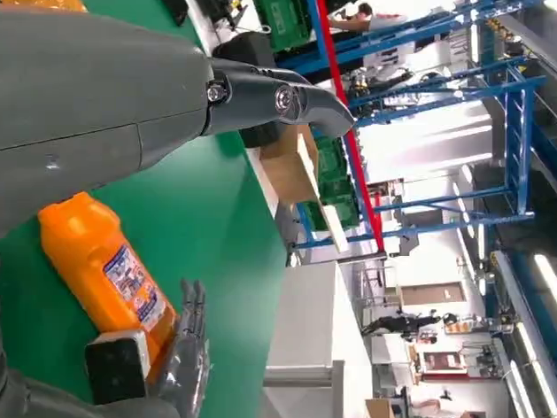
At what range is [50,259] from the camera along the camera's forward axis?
1.213 feet

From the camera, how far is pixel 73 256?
1.183 ft

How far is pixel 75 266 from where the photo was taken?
1.195 feet

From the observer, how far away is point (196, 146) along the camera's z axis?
27.88 inches
